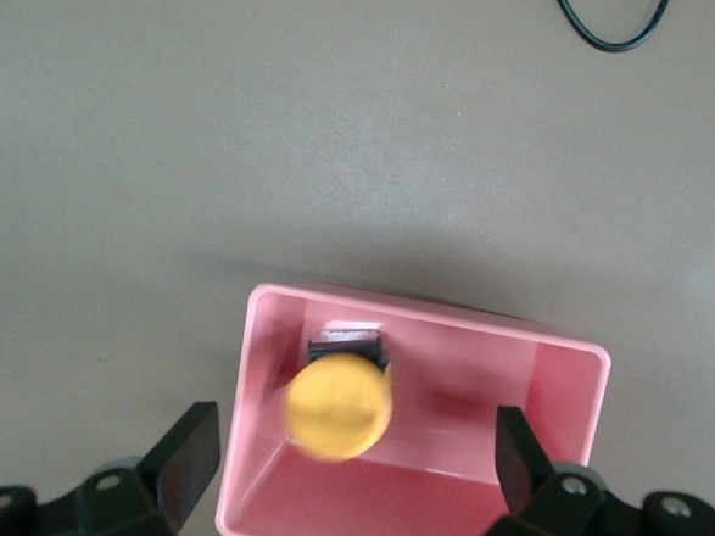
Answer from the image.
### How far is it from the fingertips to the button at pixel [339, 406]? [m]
The gap is 0.019 metres.

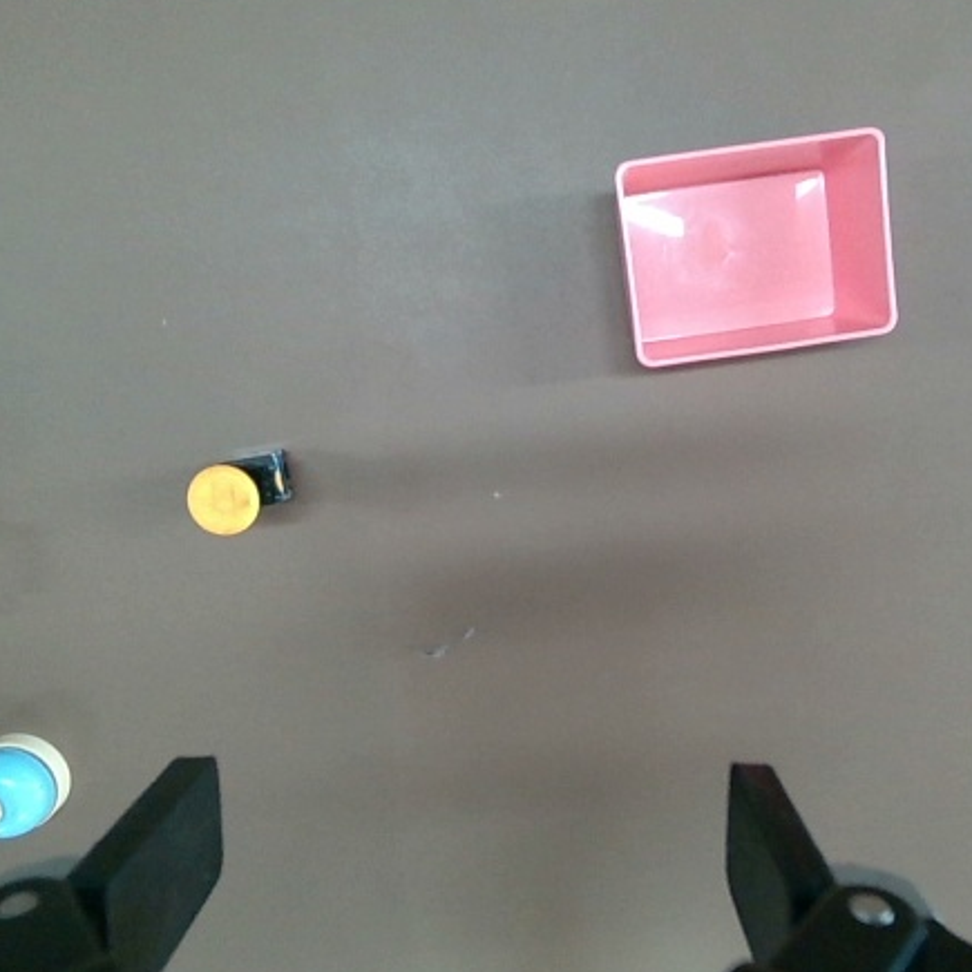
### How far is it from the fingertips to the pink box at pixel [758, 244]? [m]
The gap is 0.439 metres.

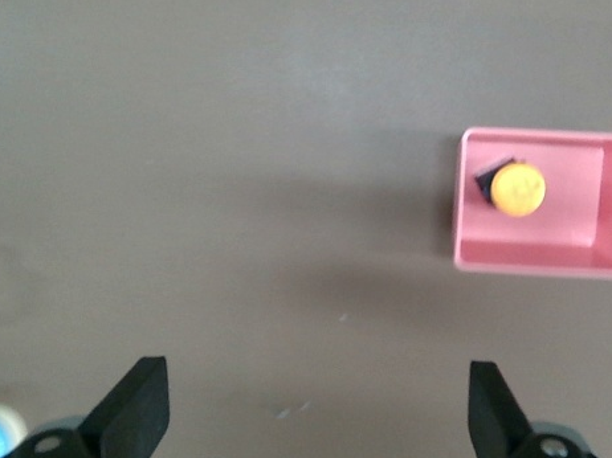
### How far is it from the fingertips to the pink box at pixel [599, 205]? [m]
The gap is 0.373 metres.

